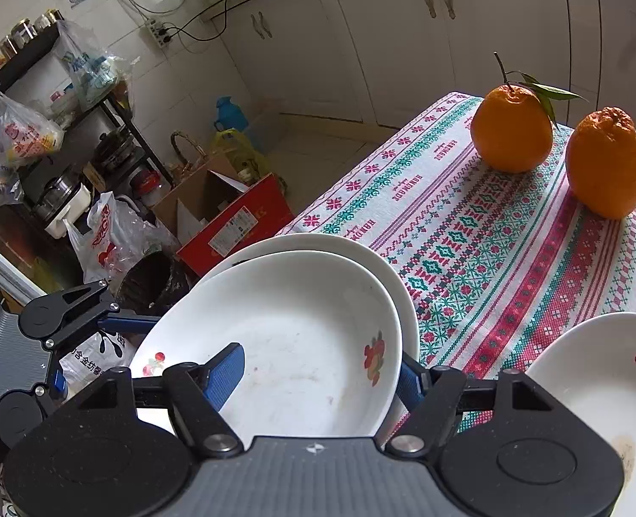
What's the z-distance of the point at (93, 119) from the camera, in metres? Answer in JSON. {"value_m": 1.129}
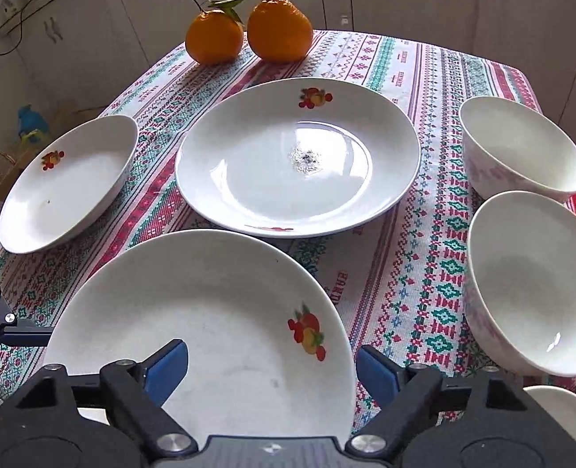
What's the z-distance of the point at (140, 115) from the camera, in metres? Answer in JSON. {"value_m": 0.361}
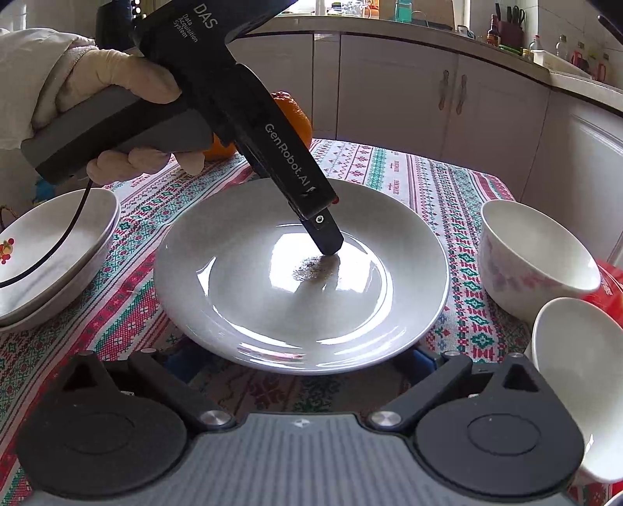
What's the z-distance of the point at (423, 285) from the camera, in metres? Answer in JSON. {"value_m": 0.148}
